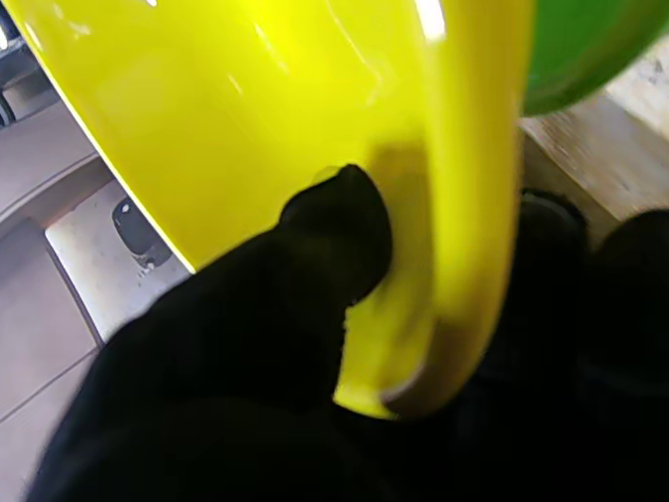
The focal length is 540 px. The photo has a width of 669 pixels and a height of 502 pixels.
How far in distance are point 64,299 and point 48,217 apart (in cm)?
12.7

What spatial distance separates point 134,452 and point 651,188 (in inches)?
8.53

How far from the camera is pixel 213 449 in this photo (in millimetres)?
58

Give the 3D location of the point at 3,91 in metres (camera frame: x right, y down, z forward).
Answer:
(-0.566, -0.278, 1.025)

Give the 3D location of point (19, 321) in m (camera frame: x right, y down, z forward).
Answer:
(-0.409, 0.092, 0.791)

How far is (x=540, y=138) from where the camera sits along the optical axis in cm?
27.3

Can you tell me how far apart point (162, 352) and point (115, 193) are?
79.1cm

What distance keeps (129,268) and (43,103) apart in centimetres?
42.8

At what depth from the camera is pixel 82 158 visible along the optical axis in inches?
33.57

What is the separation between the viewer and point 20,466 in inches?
28.20

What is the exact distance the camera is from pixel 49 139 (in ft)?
2.98

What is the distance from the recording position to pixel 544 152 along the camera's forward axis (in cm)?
28.0

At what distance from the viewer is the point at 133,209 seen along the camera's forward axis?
790 millimetres

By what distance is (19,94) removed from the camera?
1022 millimetres

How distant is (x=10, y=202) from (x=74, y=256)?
153mm

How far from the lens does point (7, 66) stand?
1034 mm

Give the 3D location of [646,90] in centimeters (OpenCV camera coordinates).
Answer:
(10.9, -5.6, 17.3)
